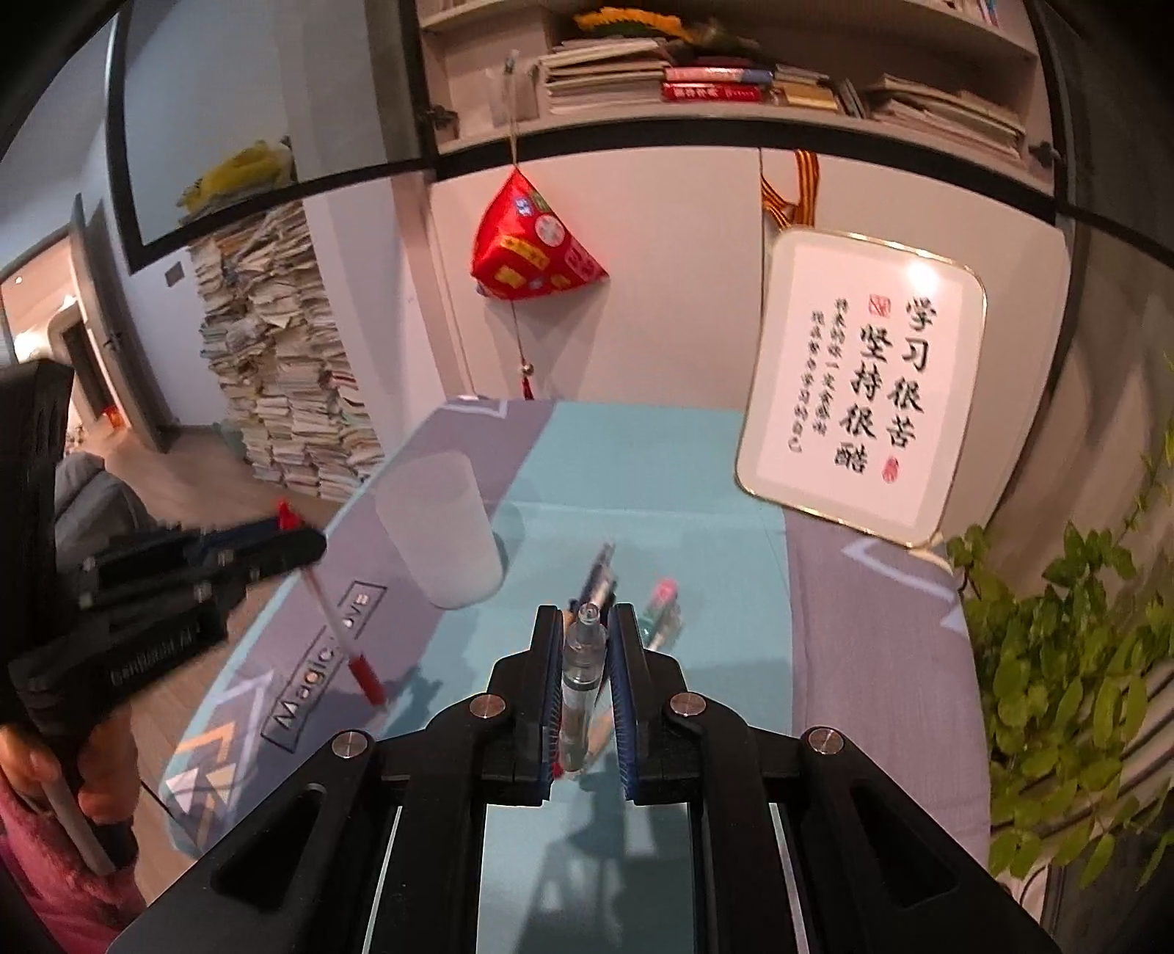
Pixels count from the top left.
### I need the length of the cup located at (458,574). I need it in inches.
About 4.5 inches.

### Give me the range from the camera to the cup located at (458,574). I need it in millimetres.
About 309 millimetres.

